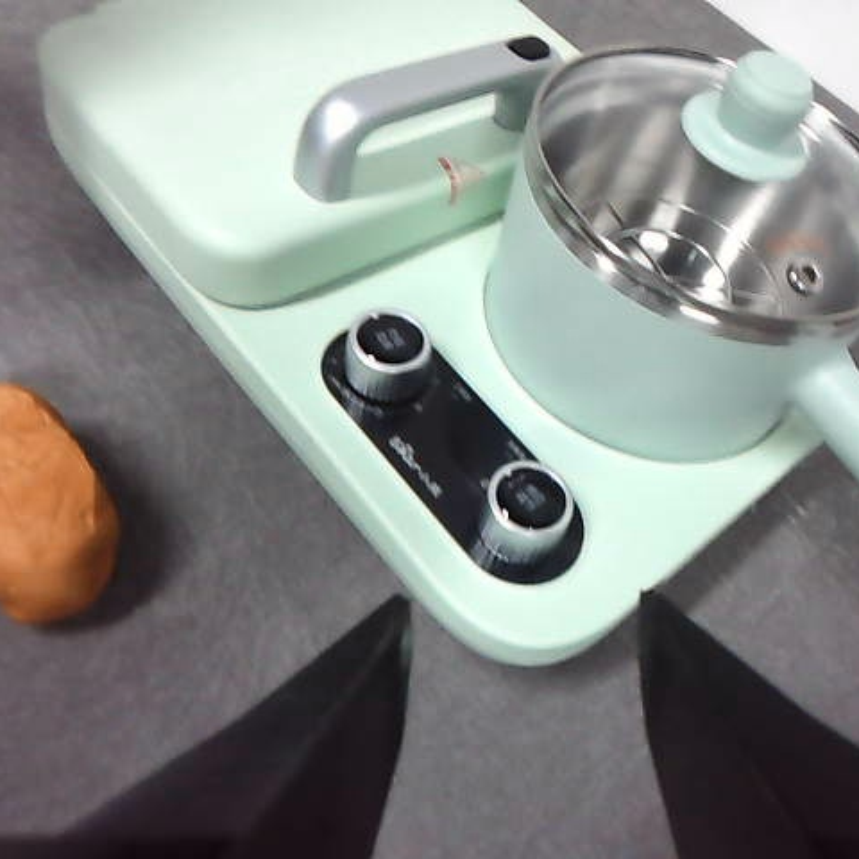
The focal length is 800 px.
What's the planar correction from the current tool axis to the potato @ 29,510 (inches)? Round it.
left by 7 inches; down by 2 inches

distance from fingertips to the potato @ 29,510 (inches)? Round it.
about 9 inches

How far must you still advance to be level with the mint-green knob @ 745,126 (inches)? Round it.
about 8 inches

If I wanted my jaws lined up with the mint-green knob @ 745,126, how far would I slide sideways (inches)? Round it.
right by 3 inches

